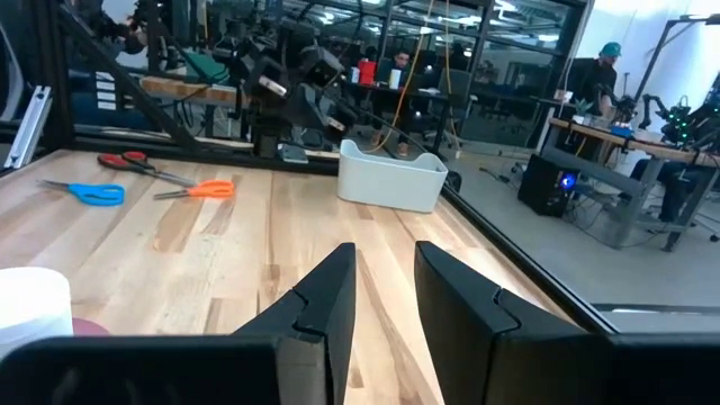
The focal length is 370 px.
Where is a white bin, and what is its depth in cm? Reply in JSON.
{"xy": [384, 181], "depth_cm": 63.6}
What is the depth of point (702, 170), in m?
2.822
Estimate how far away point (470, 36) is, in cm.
435.9
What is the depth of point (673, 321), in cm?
211.7
